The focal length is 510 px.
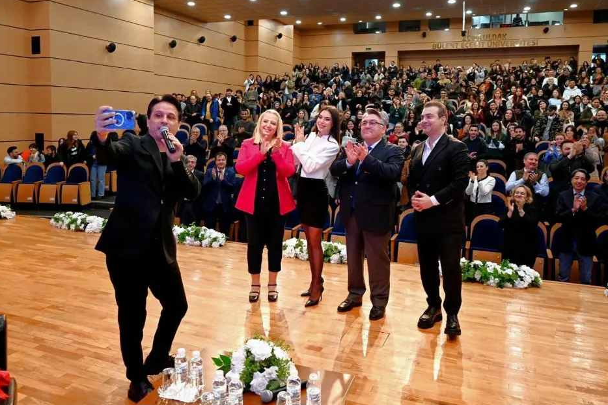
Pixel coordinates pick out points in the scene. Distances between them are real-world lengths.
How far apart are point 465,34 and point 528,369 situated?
16.4 m

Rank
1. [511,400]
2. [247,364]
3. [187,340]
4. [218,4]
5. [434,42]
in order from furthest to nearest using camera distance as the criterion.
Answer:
[434,42], [218,4], [187,340], [511,400], [247,364]

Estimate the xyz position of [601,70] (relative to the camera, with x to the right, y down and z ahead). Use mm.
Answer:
(6890, -3057, 11893)

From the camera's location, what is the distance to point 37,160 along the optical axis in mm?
8477

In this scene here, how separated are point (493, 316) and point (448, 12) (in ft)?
46.4

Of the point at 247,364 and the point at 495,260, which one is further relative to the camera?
the point at 495,260

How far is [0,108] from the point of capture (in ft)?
28.6

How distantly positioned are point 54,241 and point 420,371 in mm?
4185

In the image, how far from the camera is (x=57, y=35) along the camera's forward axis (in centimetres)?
899

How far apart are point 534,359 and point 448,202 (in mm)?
956

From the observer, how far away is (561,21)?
1698 centimetres

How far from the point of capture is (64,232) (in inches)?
225

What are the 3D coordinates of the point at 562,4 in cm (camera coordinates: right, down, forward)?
(642, -492, 1271)

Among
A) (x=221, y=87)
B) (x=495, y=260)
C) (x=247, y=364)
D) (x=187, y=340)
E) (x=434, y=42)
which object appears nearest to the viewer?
(x=247, y=364)

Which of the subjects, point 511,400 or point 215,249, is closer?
point 511,400

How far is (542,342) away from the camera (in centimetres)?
300

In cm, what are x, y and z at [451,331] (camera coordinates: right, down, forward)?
(86, 76, 300)

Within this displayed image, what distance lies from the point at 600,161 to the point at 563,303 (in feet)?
11.7

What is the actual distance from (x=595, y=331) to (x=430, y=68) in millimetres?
13039

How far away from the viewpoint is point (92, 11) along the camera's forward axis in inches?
383

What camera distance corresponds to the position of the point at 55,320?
321 cm

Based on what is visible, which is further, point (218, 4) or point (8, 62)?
point (218, 4)

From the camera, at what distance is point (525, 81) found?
1175cm
